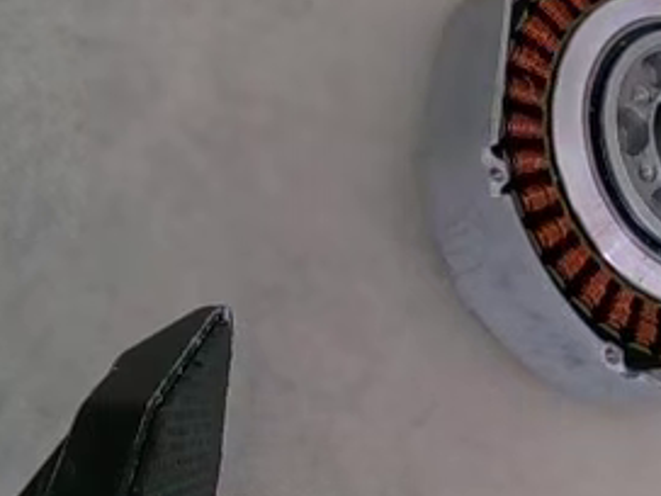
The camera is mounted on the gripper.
The spot at pixel 404,113 is how far from the spot at pixel 329,49? Measure in centimetres. Answer: 1.8 cm.
What's the 3D distance the spot at pixel 373,492 to the spot at pixel 115,76? Measure in centimetres. Answer: 7.8 cm.
How far from the camera would you say the spot at pixel 528,71 is? Measure in centimetres. Answer: 15.9 cm.
Depth of the spot at pixel 404,113 from the viewer? Measure in centimetres. Answer: 17.4 cm.
The spot at pixel 329,49 — depth? Measure in centimetres. Answer: 16.9 cm.
whether the spot at pixel 650,487 is farther from the viewer than the spot at pixel 47,229
(yes/no) Answer: Yes.
The spot at pixel 373,492 — depth? Measure in centimetres. Answer: 15.8 cm.
